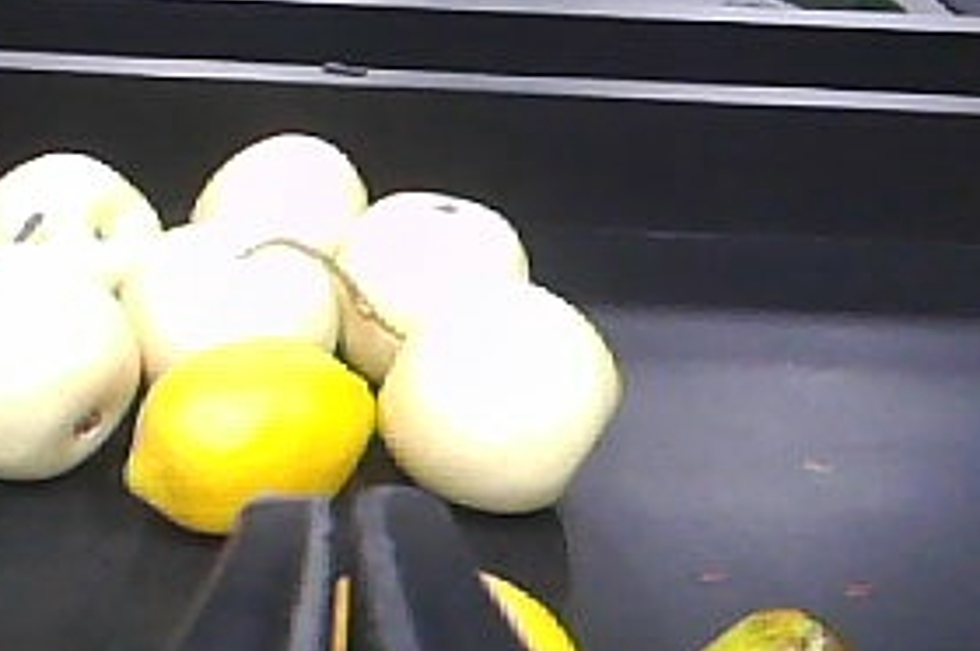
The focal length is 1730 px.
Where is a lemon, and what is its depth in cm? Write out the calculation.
Position in the image: (257, 418)
Opposite edges: (125, 474), (365, 386)
Size in pixels = √((365 − 125)² + (474 − 386)²) = 256 px
Real size ≈ 8.7 cm
Distance from the camera = focal length × real size ÷ size in pixels = 1730 × 8.7 ÷ 256 = 58.8 cm
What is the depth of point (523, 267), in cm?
68.7
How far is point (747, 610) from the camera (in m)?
0.572
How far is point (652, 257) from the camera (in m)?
0.818
